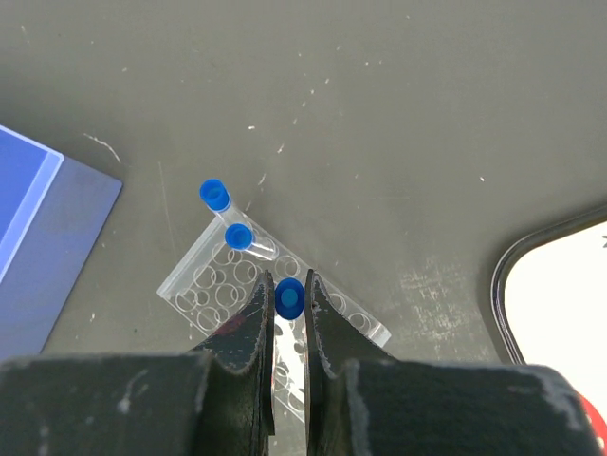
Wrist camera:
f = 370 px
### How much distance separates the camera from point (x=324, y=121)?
27.9 centimetres

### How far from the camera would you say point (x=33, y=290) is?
24.1 centimetres

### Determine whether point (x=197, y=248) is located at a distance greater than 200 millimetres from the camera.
yes

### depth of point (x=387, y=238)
26.4 centimetres

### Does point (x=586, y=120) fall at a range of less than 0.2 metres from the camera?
no

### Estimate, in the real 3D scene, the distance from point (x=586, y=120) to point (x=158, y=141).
31.5 centimetres

